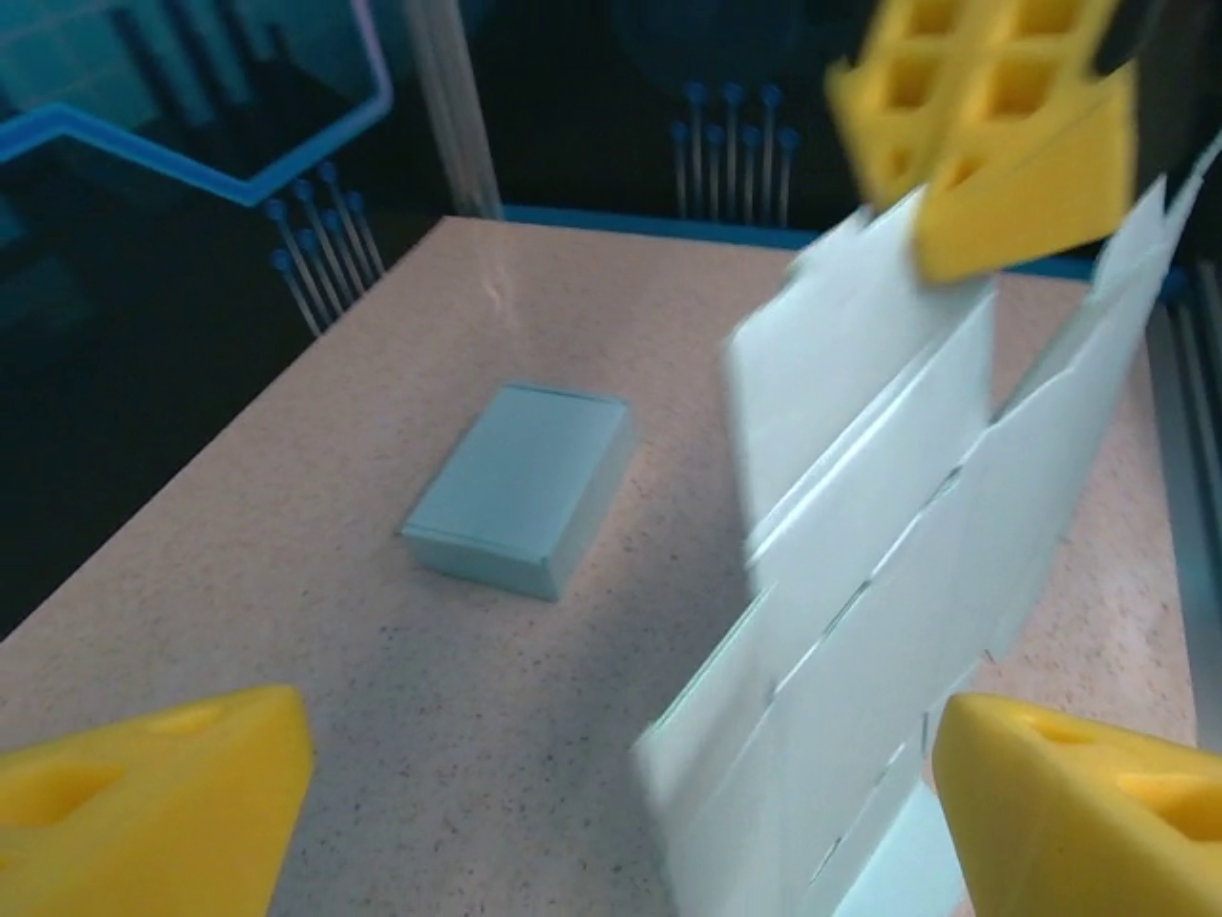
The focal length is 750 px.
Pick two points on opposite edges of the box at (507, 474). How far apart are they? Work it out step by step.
True span ≈ 11.2 cm
Edge pixels: (457, 449), (600, 521)
Span in the image = √((600 − 457)² + (521 − 449)²) = 160 px
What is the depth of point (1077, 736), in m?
0.08
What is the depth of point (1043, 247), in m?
0.13
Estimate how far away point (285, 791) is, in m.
0.09
